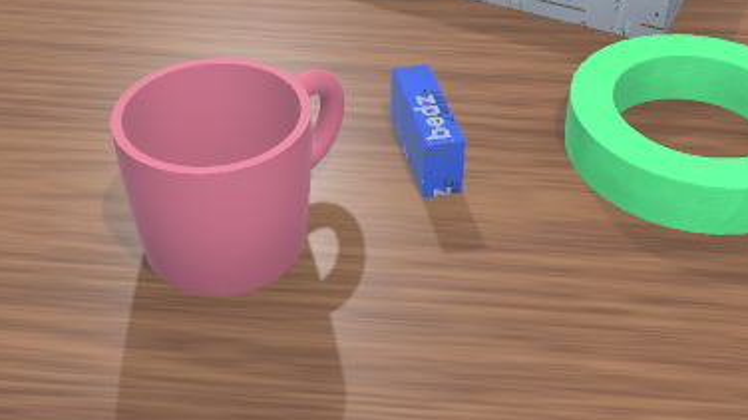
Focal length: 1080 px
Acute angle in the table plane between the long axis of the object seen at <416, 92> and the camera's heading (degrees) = 13 deg
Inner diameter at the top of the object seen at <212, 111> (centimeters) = 6.3 centimetres
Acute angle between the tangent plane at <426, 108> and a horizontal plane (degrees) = 0 deg
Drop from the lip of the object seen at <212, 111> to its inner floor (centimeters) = 5.6 centimetres
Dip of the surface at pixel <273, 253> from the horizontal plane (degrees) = 83 deg
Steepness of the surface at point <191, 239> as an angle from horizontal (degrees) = 85 deg
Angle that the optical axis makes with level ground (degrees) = 41 deg
